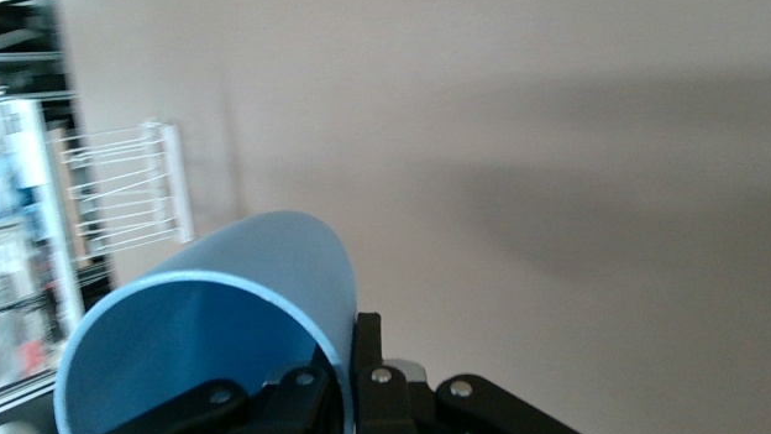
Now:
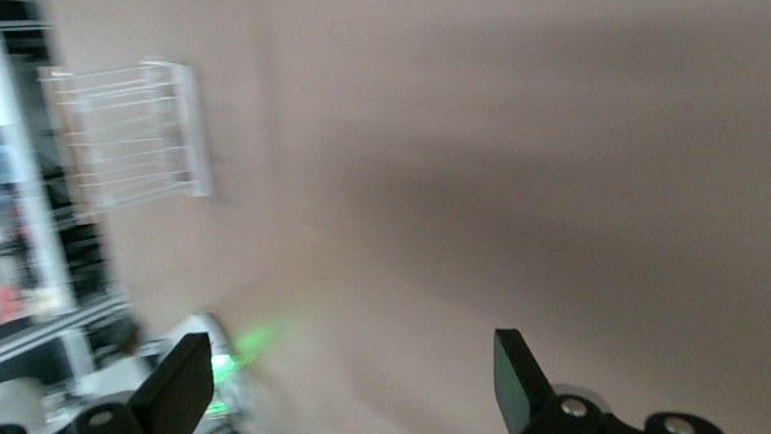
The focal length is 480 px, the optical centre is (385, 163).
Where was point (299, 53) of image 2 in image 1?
[249, 112]
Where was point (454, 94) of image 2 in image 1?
[353, 142]
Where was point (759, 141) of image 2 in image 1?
[550, 171]
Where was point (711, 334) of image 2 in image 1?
[547, 342]
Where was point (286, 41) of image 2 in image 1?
[239, 102]
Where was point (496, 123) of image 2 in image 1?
[383, 165]
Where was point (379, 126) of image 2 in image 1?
[307, 172]
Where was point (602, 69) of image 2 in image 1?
[445, 117]
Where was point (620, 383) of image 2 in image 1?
hidden
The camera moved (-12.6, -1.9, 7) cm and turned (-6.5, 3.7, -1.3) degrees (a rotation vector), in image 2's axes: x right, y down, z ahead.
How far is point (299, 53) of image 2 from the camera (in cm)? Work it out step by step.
Match in image 1: (249, 112)
Lens distortion: small
Without the rotation = (249, 112) rotated by (6.5, -3.7, 1.3) degrees = (214, 51)
Parallax in x = 214 − 299 = -85 px
Pixels from centre = 214 − 385 = -171 px
Depth = (focal length × move right − pixels from centre × move ahead) / parallax = (480 × (-12.6) − (-171) × 7) / (-85) = (-6048 − (-1197)) / (-85) = -4851 / (-85) = 57.1 cm
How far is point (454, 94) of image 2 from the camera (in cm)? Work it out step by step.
Match in image 1: (353, 142)
Lens distortion: small
Without the rotation = (353, 142) rotated by (6.5, -3.7, 1.3) degrees = (322, 86)
Parallax in x = 322 − 454 = -132 px
Pixels from centre = 322 − 385 = -63 px
Depth = (focal length × move right − pixels from centre × move ahead) / parallax = (480 × (-12.6) − (-63) × 7) / (-132) = (-6048 − (-441)) / (-132) = -5607 / (-132) = 42.5 cm
